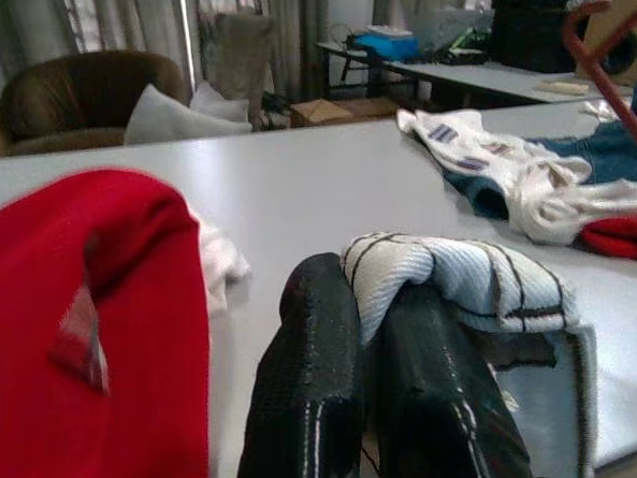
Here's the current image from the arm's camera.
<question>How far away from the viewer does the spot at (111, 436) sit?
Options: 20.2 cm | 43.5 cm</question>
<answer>20.2 cm</answer>
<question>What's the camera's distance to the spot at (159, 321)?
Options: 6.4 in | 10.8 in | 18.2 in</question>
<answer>10.8 in</answer>
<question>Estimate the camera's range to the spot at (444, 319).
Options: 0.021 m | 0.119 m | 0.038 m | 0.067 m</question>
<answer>0.067 m</answer>
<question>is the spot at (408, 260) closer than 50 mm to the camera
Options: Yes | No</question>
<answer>No</answer>
